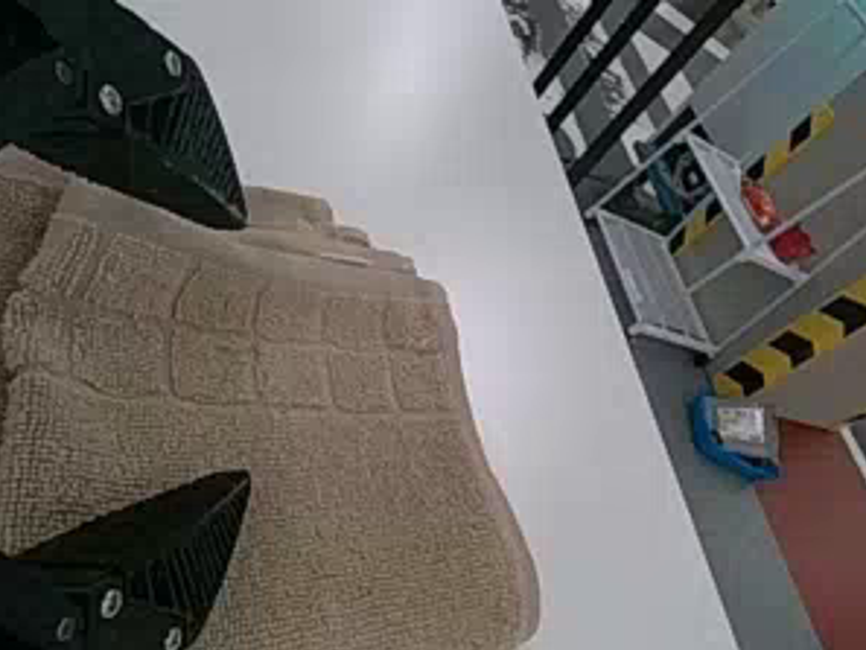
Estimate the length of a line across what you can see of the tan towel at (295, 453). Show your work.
True span ≈ 17.7 cm
Endpoints: (5, 431), (484, 468)
Apparent span = √((484 − 5)² + (468 − 431)²) = 480 px
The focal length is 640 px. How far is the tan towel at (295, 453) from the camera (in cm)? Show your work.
Depth = focal length × true span / apparent span = 640 × 17.7 / 480 = 23.6 cm
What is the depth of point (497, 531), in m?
0.267
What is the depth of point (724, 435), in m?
1.958
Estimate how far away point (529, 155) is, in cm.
54.6
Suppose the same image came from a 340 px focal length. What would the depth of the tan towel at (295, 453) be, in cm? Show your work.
Depth = focal length × true span / apparent span = 340 × 17.7 / 480 = 12.5 cm
